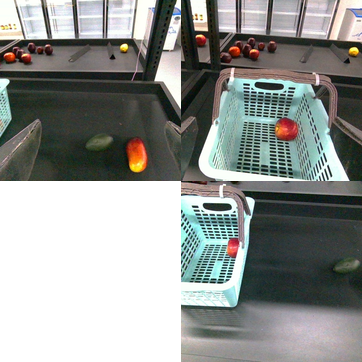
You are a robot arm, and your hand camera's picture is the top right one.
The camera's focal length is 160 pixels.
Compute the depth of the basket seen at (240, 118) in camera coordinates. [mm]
658

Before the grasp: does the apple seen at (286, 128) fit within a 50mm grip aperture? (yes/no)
no

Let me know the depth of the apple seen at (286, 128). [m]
0.549

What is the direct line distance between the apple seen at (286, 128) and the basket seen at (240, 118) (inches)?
7.6

